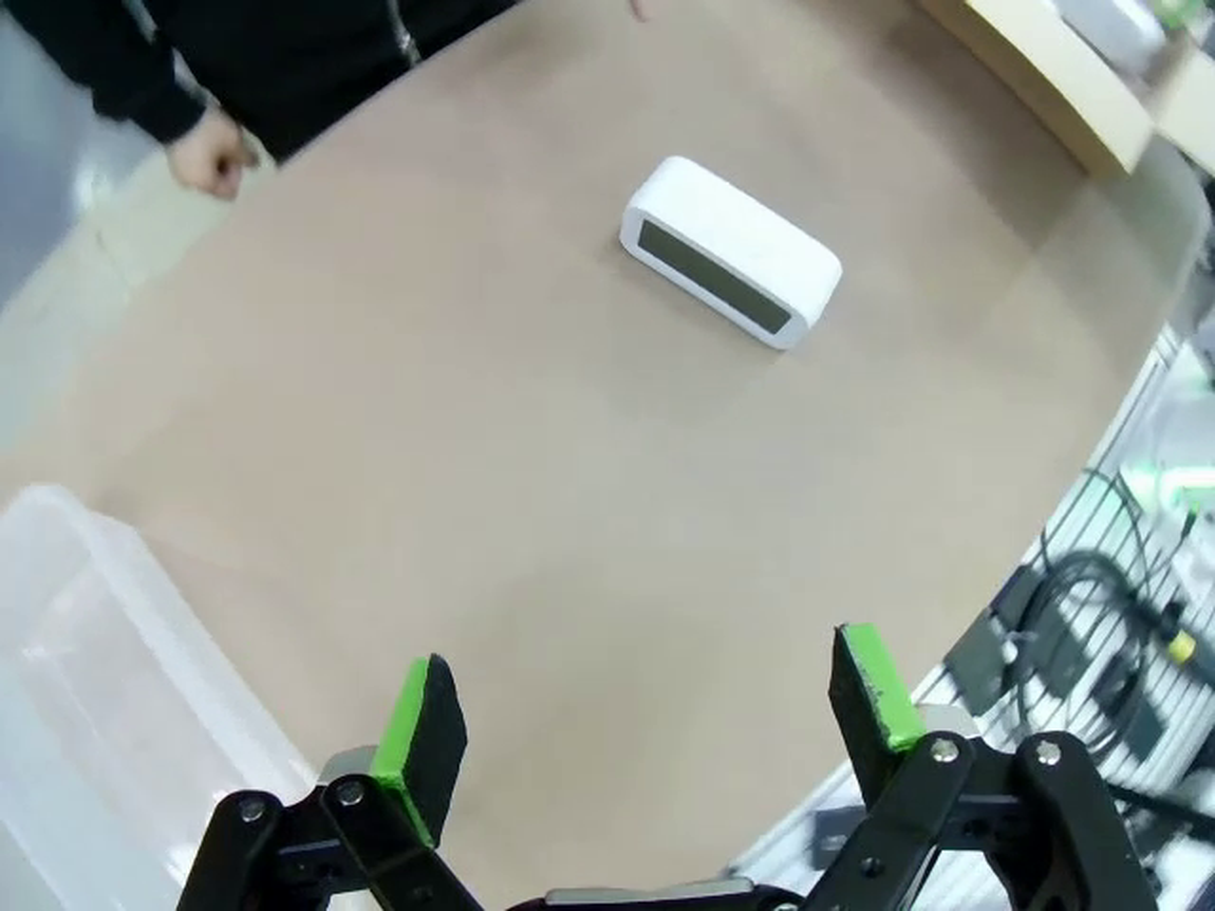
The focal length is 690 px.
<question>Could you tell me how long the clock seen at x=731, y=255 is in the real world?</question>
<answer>13.2 centimetres</answer>
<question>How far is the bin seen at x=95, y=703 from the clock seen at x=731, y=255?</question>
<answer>54.5 centimetres</answer>
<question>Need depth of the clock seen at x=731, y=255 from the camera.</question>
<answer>38.8 centimetres</answer>
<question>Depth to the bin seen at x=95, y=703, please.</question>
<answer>38.9 centimetres</answer>
